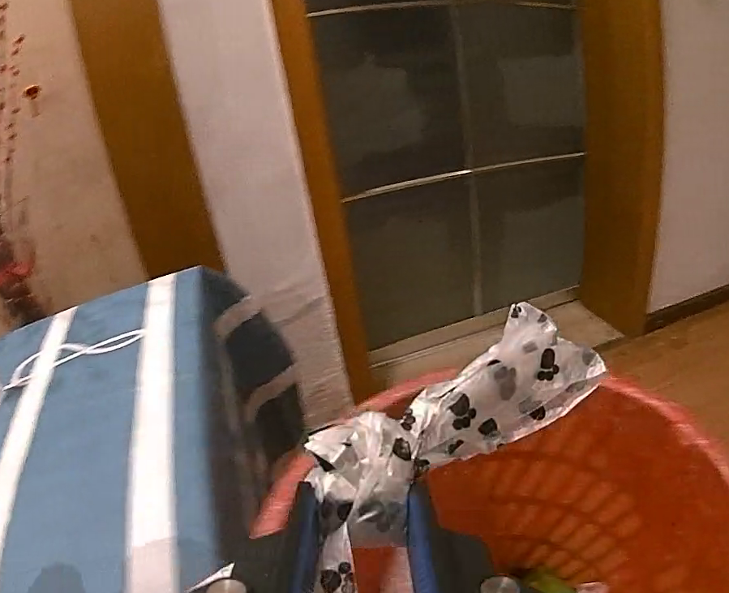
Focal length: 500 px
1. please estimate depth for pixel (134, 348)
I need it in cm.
42.2 cm
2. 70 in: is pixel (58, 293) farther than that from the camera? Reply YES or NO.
NO
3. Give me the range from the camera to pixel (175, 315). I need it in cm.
46.6 cm
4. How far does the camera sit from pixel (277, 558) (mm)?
81 mm
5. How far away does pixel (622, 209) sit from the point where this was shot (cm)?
141.1 cm
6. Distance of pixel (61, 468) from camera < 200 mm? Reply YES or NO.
NO
